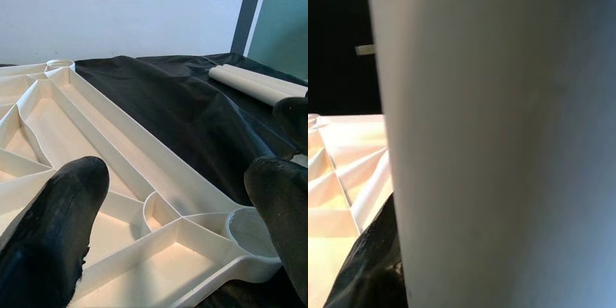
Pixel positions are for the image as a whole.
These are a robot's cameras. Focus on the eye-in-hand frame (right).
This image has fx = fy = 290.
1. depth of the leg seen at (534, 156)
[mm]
49
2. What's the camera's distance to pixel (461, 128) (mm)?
50
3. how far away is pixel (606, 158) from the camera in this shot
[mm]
49
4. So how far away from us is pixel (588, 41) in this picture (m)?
0.042
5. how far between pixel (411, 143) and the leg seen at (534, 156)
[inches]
0.9
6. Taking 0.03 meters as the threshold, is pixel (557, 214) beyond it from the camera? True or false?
True.
